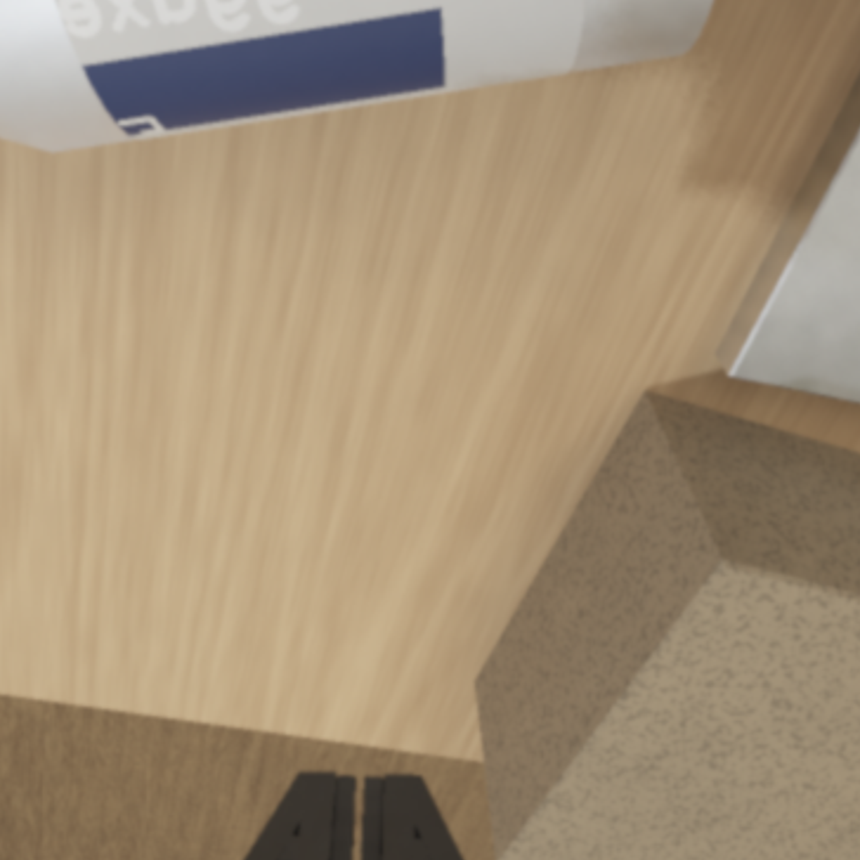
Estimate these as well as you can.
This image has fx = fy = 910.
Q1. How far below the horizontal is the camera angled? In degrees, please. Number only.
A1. 56

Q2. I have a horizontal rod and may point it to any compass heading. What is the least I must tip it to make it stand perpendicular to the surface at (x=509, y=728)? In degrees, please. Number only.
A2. 0

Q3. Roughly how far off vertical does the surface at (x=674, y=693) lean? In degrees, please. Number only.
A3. 90

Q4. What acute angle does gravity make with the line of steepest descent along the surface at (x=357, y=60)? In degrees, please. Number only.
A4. 52

